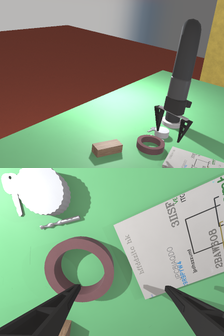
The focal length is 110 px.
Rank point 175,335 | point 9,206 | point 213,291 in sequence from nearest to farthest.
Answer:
point 9,206
point 213,291
point 175,335

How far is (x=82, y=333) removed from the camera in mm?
233

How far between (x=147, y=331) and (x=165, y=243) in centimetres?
18.5

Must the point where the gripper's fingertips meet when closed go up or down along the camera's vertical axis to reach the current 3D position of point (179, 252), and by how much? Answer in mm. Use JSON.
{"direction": "up", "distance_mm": 37}

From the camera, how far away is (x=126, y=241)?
6.66 inches

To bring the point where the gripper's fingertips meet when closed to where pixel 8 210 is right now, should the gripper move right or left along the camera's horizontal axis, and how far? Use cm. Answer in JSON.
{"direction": "left", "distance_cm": 16.7}

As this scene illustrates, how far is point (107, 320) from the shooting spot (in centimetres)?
22.3

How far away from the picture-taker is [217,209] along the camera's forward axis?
15.5cm

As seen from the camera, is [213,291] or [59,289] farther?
[213,291]

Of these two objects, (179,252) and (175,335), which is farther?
(175,335)

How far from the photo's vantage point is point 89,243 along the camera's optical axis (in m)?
0.156

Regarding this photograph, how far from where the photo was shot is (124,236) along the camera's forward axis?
0.548ft

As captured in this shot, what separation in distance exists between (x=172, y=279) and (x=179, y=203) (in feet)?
0.384

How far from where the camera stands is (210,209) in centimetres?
15.5

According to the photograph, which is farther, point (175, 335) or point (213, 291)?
point (175, 335)

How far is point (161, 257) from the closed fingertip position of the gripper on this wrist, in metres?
0.093

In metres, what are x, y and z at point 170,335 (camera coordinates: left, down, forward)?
(-0.123, 0.173, 0.232)

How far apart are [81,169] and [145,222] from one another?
11.5 centimetres

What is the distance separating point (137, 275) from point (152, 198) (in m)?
0.119

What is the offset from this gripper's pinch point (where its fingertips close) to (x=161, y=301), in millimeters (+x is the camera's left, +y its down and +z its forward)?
(-82, 56, 93)

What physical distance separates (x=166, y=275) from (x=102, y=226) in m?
0.131

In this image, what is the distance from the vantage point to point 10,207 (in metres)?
0.166

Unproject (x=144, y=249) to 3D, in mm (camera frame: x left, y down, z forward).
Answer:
(-51, -4, 172)

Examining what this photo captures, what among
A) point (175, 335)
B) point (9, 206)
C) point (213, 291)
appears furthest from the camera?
point (175, 335)

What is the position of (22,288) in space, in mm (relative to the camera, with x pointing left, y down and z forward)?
(164, 66, 204)

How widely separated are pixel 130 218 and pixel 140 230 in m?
0.022

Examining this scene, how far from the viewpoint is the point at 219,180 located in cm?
14.6
